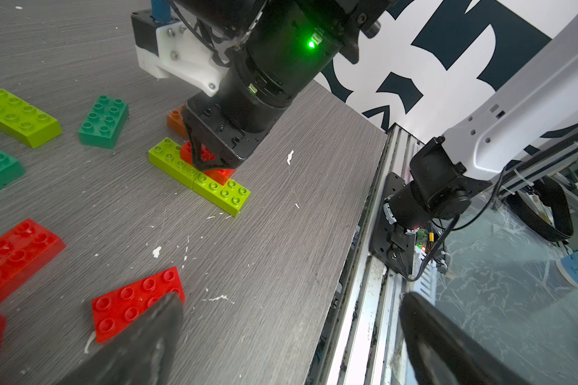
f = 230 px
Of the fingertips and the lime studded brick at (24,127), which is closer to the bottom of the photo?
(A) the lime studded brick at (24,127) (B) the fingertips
(B)
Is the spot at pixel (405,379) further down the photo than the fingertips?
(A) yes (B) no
(A)
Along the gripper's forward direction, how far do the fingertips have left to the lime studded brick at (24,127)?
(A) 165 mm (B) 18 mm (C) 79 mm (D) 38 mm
(A)
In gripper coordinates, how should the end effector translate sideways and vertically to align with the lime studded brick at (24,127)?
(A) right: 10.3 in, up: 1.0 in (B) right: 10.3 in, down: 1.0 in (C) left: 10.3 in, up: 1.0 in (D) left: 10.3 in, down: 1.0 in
(C)
